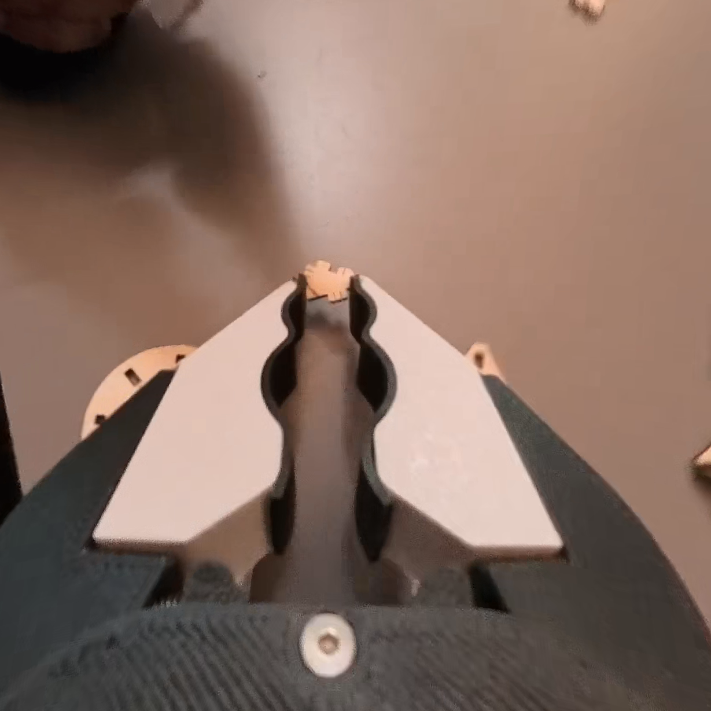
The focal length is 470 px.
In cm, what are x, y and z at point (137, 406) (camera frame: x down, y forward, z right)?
(0.9, 8.4, -4.1)

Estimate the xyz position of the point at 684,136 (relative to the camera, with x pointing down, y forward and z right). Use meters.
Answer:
(-0.097, 0.207, 0.143)

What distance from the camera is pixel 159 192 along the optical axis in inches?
6.81

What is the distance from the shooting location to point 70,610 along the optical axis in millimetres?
56

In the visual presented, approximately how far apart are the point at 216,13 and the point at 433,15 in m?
0.102

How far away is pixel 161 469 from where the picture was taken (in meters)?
0.074

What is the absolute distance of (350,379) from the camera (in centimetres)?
16.2

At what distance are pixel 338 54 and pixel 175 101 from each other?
76 millimetres

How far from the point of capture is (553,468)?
0.078 metres

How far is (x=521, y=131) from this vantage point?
0.654 feet

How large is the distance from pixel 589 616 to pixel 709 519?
13.5cm

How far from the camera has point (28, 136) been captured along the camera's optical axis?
17.4 cm

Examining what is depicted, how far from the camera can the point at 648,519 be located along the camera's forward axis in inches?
6.30

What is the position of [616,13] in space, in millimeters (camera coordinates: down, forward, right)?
(-169, 225, 126)

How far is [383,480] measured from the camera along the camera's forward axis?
0.244 ft
